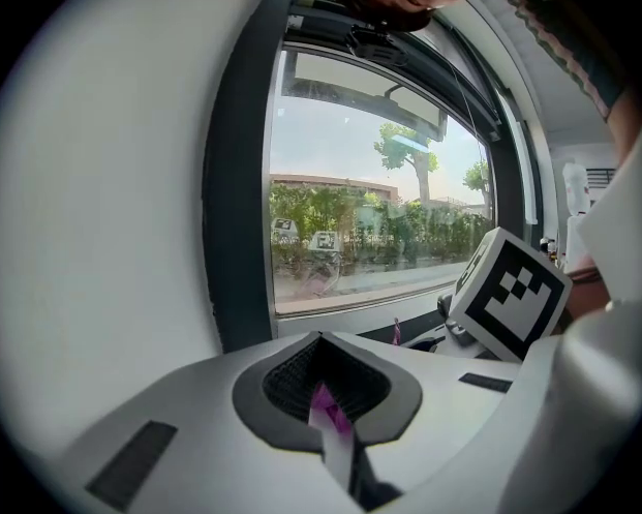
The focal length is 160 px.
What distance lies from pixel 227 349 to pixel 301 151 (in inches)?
11.62

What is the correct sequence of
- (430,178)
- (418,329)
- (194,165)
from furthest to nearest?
1. (430,178)
2. (418,329)
3. (194,165)

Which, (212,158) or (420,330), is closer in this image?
(212,158)

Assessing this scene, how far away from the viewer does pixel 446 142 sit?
338mm

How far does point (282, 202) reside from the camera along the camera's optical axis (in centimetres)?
24.2

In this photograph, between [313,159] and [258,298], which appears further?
[313,159]

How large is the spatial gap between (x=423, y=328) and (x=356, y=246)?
201mm

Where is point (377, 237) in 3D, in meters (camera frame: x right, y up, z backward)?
(0.114, 0.039, -0.302)

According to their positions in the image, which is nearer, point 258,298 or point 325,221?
point 258,298

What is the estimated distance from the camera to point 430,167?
0.32 meters

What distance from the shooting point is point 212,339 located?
94mm

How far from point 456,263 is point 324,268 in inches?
16.97

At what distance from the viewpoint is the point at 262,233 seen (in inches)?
4.09

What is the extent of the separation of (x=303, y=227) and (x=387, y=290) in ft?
0.73

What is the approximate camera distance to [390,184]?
0.965 feet

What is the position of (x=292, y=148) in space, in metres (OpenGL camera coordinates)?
(-0.049, 0.187, -0.235)

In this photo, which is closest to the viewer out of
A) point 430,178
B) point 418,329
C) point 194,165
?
point 194,165

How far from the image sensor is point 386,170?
11.32 inches

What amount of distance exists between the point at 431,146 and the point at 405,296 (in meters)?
0.41

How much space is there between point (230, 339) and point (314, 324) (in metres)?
0.14

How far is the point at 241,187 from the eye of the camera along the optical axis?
9.5cm

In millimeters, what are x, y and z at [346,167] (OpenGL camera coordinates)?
(48, 167, -264)

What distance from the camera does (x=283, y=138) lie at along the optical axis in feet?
0.75
